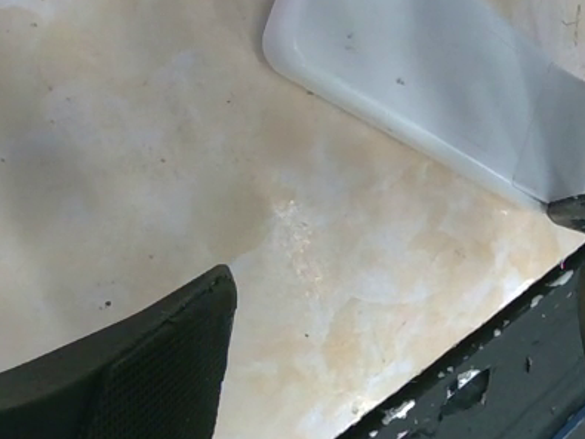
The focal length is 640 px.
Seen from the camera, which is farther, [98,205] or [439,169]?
[439,169]

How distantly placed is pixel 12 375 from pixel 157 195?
93 mm

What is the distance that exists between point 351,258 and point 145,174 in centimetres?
7.1

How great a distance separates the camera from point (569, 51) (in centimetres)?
24.9

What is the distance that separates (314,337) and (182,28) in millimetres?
101

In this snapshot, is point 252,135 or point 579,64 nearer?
point 252,135

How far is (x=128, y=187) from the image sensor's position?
0.583 feet

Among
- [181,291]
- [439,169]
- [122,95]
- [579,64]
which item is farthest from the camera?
[579,64]

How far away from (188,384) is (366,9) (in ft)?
0.392

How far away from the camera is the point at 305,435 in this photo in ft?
0.691

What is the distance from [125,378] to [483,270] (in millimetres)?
173

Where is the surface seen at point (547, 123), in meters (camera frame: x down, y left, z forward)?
(-0.035, -0.093, 0.222)

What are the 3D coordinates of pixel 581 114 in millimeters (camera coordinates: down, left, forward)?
(-40, -109, 227)

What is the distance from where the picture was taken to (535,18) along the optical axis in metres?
0.238

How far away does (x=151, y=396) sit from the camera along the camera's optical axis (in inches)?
4.09

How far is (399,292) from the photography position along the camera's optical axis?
8.73 inches

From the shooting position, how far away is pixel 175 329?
113mm

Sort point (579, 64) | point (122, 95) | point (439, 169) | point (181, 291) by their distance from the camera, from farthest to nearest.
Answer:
point (579, 64)
point (439, 169)
point (122, 95)
point (181, 291)

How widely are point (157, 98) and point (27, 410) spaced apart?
0.117 metres

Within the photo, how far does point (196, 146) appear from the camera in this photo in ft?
0.605

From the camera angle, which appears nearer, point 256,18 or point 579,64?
point 256,18

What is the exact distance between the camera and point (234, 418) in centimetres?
19.9

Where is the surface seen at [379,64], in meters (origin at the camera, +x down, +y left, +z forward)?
(-0.046, -0.026, 0.189)
